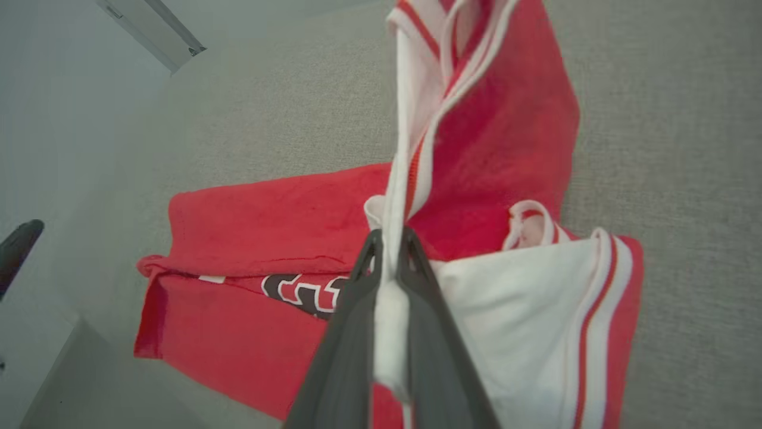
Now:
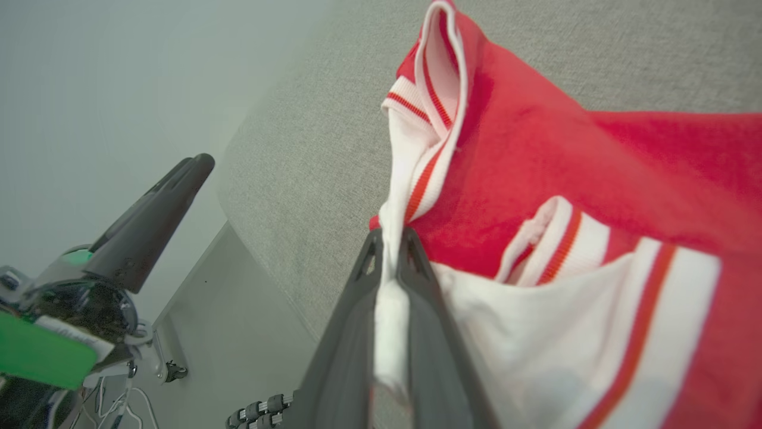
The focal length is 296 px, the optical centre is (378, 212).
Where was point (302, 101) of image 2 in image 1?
[120, 184]
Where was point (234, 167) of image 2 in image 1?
[69, 250]
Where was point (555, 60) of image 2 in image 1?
[252, 139]
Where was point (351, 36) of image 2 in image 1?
[156, 128]
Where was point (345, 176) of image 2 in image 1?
[147, 233]
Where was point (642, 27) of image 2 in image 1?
[287, 116]
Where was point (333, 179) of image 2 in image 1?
[140, 238]
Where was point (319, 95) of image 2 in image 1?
[132, 178]
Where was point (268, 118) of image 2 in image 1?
[95, 203]
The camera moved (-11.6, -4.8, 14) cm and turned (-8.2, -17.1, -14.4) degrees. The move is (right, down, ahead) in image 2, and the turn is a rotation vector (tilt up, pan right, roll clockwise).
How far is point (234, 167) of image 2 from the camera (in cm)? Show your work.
Match in image 1: (69, 250)
Lens distortion: too large to triangulate
Depth by eye ~ 37.6 cm
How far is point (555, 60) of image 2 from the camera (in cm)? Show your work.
Match in image 1: (252, 139)
Lens distortion: small
Without the rotation = (252, 139) rotated by (8.2, 17.1, 14.4) degrees = (369, 81)
Shift in x = 369 - 555 = -186 px
Pixels from centre = 369 - 378 = -9 px
Depth = (focal length * move right - pixels from centre * move ahead) / shift = (296 * (-11.6) - (-9) * 14) / (-186) = (-3433.6 - (-126)) / (-186) = -3307.6 / (-186) = 17.8 cm
